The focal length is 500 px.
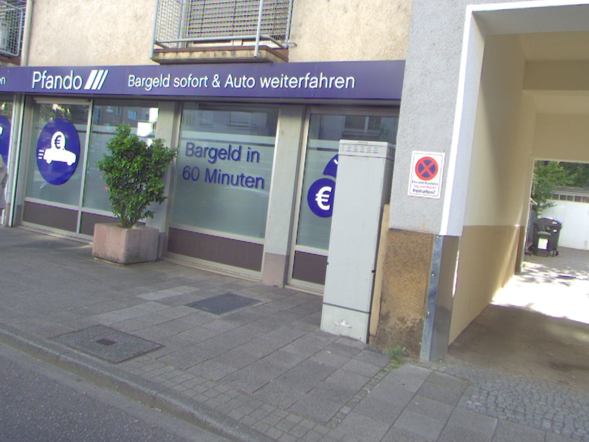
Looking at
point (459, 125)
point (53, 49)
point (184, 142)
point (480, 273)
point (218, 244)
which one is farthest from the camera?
point (53, 49)

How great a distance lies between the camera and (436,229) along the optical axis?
180 inches

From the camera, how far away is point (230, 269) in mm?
7390

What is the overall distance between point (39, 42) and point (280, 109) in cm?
549

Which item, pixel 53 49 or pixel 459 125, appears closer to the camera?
pixel 459 125

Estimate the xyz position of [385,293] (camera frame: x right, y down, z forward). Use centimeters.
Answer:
(85, 65, 475)

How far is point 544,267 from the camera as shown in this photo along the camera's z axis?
1640 centimetres

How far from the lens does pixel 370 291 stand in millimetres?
4901

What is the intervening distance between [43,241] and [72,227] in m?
0.57

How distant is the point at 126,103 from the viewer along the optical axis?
9219 mm

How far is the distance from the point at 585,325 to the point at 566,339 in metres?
1.31

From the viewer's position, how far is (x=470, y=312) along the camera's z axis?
249 inches

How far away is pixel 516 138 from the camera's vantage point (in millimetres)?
9042

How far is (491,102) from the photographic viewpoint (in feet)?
19.6

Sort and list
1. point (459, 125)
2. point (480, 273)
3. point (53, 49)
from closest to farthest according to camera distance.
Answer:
point (459, 125)
point (480, 273)
point (53, 49)

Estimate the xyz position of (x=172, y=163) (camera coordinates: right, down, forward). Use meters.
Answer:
(-1.91, -0.88, 7.86)

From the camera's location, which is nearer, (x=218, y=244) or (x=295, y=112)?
(x=295, y=112)

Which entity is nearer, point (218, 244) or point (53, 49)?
point (218, 244)

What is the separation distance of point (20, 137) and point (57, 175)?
3.74 feet

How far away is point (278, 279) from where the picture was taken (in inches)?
274

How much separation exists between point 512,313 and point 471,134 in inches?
150

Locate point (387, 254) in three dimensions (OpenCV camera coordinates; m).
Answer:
(0.87, 0.30, 4.77)

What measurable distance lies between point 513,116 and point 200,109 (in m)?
5.24
